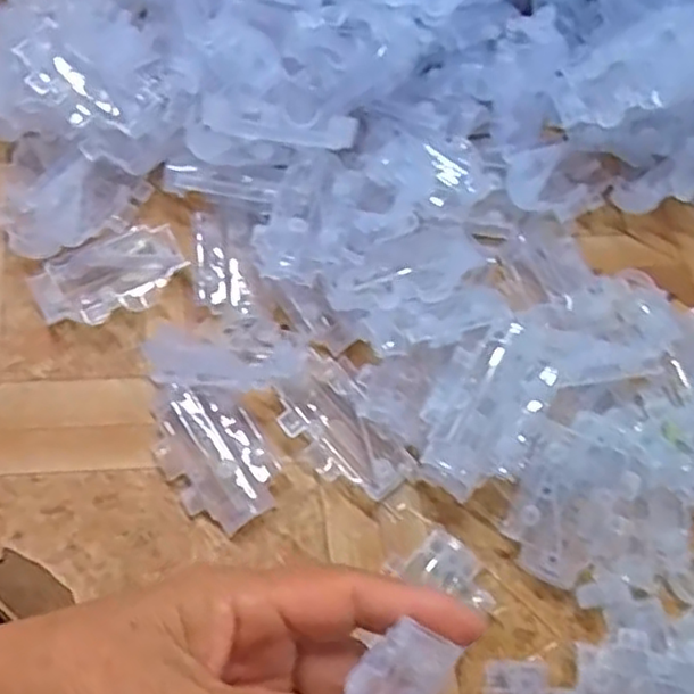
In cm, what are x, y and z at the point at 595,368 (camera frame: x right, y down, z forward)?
(10.9, 0.9, 32.4)

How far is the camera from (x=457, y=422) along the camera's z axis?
29.6cm

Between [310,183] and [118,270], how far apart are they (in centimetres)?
10.1

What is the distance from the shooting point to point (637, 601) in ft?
0.95

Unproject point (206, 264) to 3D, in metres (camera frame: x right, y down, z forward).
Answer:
(-0.067, -0.039, 0.350)

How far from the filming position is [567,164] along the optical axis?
1.266ft

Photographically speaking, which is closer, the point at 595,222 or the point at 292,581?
the point at 292,581

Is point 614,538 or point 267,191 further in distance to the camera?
point 267,191

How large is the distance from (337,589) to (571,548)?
0.12 m

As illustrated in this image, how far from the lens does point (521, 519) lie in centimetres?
29.6

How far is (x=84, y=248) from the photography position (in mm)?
350

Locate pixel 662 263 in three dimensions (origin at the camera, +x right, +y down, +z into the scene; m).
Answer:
(0.159, -0.042, 0.372)

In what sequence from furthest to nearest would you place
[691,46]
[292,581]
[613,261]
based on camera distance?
[613,261], [691,46], [292,581]

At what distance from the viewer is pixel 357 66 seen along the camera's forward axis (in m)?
0.34

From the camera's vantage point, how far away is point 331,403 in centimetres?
33.3

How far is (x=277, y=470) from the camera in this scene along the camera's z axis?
311 millimetres

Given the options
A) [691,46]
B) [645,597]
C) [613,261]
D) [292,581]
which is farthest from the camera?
[613,261]

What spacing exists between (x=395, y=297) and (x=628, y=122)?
0.16m

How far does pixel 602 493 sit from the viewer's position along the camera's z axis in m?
0.30

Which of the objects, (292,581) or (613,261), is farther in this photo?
(613,261)

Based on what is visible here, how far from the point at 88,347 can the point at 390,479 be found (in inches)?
6.00

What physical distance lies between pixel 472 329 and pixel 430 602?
0.422 feet

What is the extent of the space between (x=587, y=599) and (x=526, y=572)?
0.085 ft
